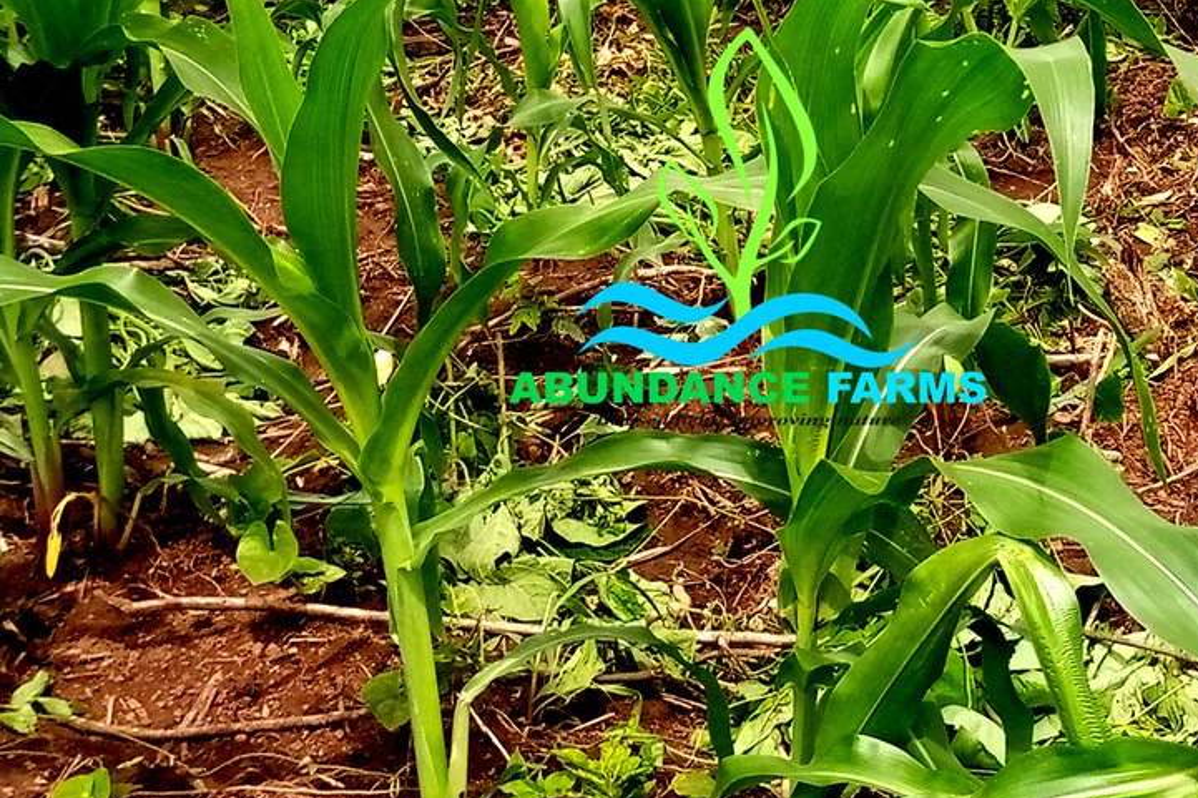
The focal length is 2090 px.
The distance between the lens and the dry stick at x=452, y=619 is 5 ft.
